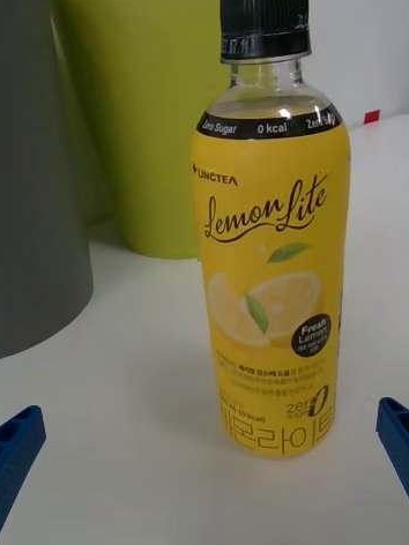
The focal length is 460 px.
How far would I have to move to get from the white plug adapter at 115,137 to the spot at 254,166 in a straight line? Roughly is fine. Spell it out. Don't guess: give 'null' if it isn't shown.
null

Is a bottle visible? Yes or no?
Yes

